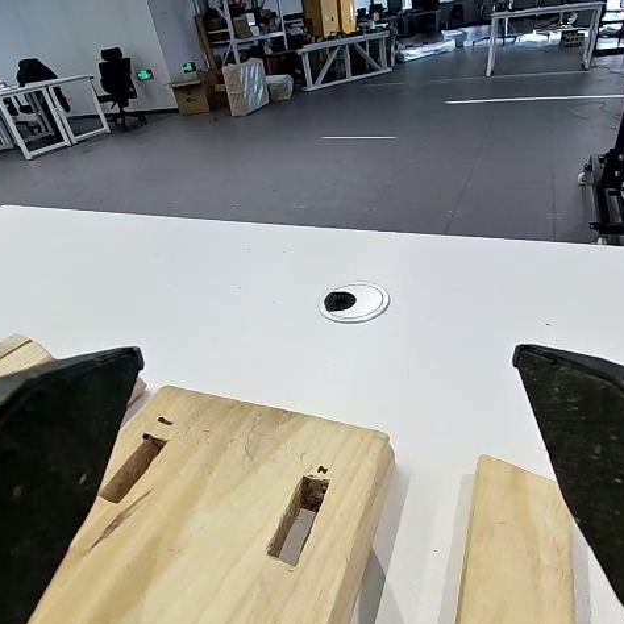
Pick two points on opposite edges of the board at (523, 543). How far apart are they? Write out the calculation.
Physical size: about 3.6 cm
Opposite edges: (468, 543), (572, 543)
Size in pixels = 572 - 468 = 104 px
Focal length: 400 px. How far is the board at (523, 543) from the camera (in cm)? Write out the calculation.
Depth = focal length * physical size / size in pixels = 400 * 3.6 / 104 = 13.8 cm
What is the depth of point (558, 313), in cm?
27.7
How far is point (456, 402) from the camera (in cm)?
22.9
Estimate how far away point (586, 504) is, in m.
0.072
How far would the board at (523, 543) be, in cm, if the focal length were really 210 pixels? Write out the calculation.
Depth = focal length * physical size / size in pixels = 210 * 3.6 / 104 = 7.3 cm
